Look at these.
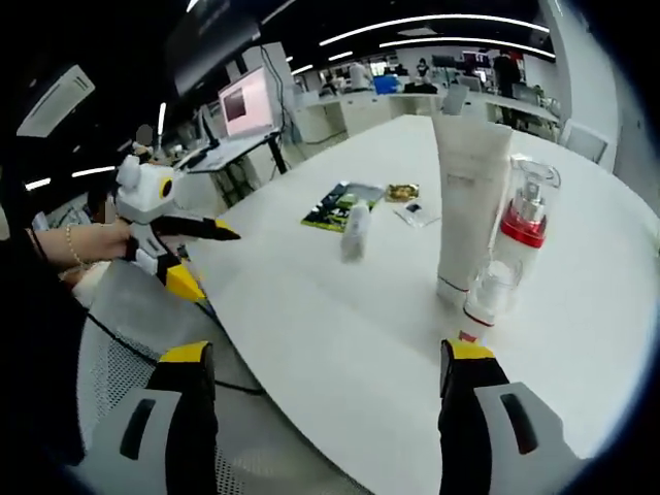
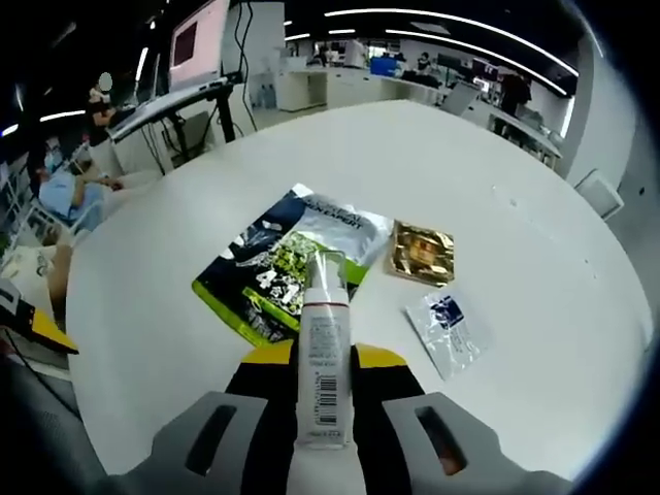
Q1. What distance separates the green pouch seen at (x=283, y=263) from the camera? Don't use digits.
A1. Seventeen centimetres.

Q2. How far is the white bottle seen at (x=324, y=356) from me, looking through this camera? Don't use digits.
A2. Ten centimetres.

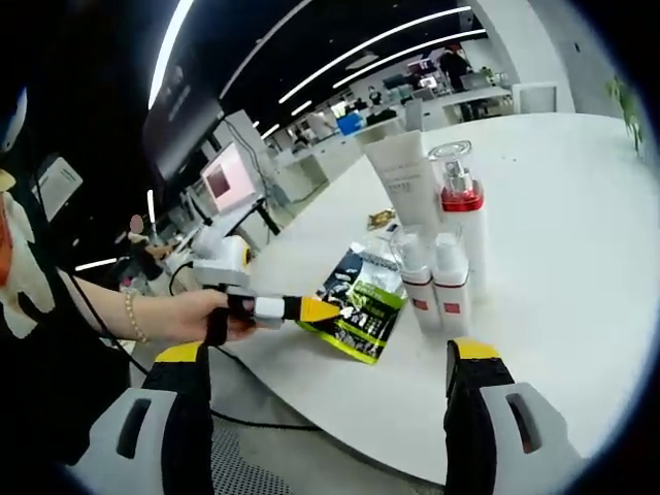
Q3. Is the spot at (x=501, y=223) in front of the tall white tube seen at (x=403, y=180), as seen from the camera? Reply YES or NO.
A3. NO.

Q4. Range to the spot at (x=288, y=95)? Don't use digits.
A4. Four hundred twenty-nine centimetres.

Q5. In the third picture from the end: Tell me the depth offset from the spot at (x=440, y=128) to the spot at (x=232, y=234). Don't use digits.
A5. Twenty centimetres.

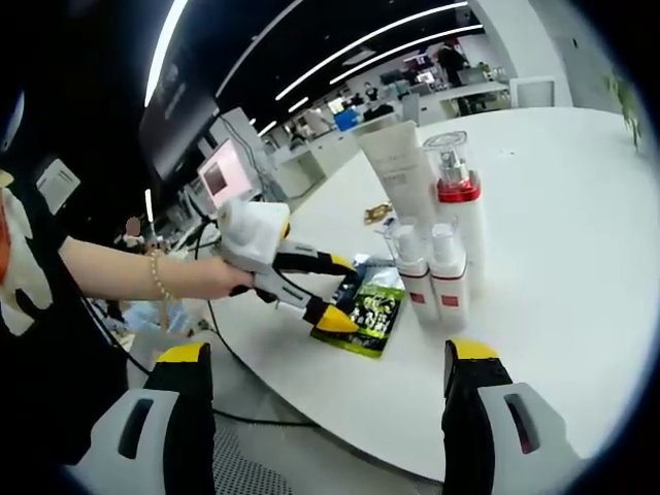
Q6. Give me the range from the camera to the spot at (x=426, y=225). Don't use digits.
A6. Nineteen centimetres.

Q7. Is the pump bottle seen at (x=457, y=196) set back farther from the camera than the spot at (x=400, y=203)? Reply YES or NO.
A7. NO.

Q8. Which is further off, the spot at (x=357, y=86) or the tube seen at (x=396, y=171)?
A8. The spot at (x=357, y=86).

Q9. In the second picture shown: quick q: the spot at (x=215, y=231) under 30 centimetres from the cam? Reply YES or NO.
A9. YES.

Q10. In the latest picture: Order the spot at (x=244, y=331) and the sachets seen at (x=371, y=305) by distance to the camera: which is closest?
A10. The sachets seen at (x=371, y=305).

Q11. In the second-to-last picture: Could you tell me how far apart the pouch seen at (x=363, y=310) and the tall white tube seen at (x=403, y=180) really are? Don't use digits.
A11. Sixteen centimetres.

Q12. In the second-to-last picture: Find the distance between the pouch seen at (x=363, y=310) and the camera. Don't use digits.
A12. Twenty-six centimetres.

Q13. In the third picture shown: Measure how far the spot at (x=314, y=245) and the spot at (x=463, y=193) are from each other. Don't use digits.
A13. Forty-two centimetres.

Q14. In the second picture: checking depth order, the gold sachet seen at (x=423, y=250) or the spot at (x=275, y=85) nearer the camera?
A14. The gold sachet seen at (x=423, y=250).

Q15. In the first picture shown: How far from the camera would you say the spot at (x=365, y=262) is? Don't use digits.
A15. Thirty centimetres.

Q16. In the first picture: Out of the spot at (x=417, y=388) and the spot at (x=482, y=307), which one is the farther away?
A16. The spot at (x=417, y=388).

